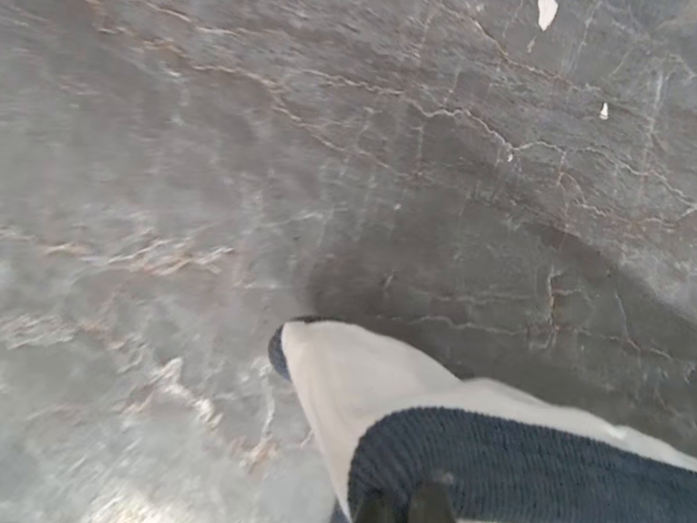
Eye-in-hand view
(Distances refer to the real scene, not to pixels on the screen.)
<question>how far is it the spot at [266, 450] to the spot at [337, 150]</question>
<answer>83 mm</answer>
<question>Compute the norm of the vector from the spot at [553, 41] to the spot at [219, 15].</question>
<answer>103 mm</answer>
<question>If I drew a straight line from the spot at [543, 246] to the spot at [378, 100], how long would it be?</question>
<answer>65 mm</answer>
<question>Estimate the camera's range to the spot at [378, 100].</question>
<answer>181 mm</answer>
